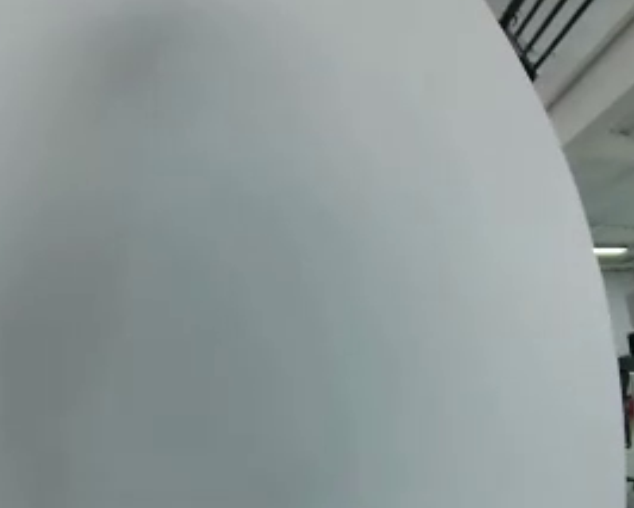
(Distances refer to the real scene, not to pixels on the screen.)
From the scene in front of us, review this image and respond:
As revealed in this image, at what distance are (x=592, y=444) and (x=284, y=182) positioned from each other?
15.79 inches

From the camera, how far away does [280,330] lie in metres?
0.297

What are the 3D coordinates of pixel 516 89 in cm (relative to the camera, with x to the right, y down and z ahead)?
(23.8, -21.1, 42.9)

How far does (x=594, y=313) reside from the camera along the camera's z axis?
0.337 metres

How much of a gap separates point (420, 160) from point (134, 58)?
336 millimetres

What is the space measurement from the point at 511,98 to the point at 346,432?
0.420 metres

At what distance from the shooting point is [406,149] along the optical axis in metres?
0.375

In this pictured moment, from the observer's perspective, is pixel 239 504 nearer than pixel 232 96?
Yes

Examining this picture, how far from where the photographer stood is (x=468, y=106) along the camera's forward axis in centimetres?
40.7

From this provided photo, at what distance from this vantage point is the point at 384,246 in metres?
0.334

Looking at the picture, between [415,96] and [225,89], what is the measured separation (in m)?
0.199

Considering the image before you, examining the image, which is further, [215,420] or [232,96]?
[232,96]

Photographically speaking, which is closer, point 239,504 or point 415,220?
point 239,504

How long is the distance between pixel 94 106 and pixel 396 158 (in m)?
0.324

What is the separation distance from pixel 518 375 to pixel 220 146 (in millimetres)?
355

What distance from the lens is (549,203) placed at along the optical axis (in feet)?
1.228

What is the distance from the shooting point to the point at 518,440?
28.3 cm

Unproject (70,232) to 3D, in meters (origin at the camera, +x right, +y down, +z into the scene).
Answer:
(-0.234, -0.035, 0.311)

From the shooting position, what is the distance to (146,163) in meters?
0.344

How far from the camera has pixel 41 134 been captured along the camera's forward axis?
35.0 cm

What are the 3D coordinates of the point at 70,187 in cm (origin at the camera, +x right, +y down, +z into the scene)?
(-24.2, -8.2, 32.8)
